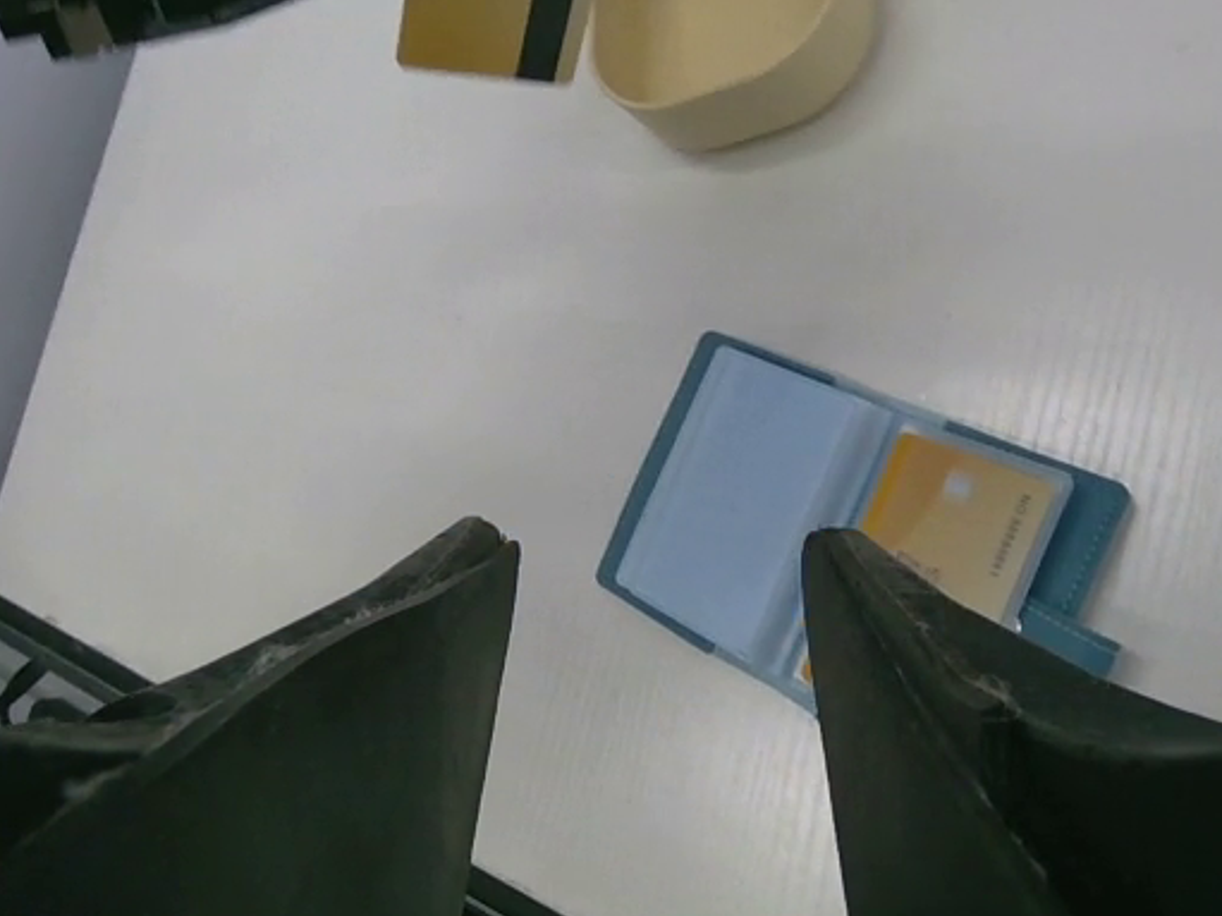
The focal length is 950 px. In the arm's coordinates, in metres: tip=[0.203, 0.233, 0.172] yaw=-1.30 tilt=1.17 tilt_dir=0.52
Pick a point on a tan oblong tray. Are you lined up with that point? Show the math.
Tan oblong tray: pixel (728, 41)
Where the gripper would land, going straight down: (939, 599)
Gap right in the picture: about -0.069 m
Gap up in the picture: about 0.217 m
Picture right, in the arm's axes = (cos(yaw), sin(yaw)) = (cos(-1.30), sin(-1.30)) = (0.267, -0.964)
Picture up, in the arm's axes = (-sin(yaw), cos(yaw)) = (0.964, 0.267)
Move = gap right * picture right + gap up * picture up = -0.069 * (0.267, -0.964) + 0.217 * (0.964, 0.267) = (0.191, 0.124) m
Target = tip + move = (0.203, 0.233) + (0.191, 0.124) = (0.394, 0.357) m
Distance to move = sqrt(0.191^2 + 0.124^2) = 0.228 m
Lined up (within 0.02 m)? 0.228 >= 0.02, so no
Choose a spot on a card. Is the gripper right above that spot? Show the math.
Card: pixel (967, 517)
Where the gripper would land, going straight down: (939, 599)
Gap right in the picture: about 0.013 m
Gap up in the picture: about 0.022 m
Picture right, in the arm's axes = (cos(yaw), sin(yaw)) = (cos(-1.30), sin(-1.30)) = (0.267, -0.964)
Picture up, in the arm's axes = (-sin(yaw), cos(yaw)) = (0.964, 0.267)
Move = gap right * picture right + gap up * picture up = 0.013 * (0.267, -0.964) + 0.022 * (0.964, 0.267) = (0.025, -0.007) m
Target = tip + move = (0.203, 0.233) + (0.025, -0.007) = (0.228, 0.226) m
Distance to move = sqrt(0.025^2 + (-0.007)^2) = 0.026 m
Lined up (within 0.02 m)? 0.026 >= 0.02, so no
